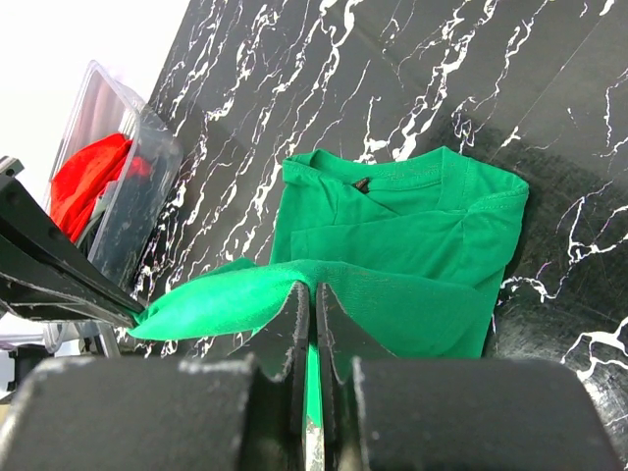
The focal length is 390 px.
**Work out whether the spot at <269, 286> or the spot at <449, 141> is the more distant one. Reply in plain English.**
I'd go with the spot at <449, 141>.

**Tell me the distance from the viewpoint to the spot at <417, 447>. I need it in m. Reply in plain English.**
Approximately 0.029 m.

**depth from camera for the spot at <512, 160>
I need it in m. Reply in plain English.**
Somewhere near 0.266 m.

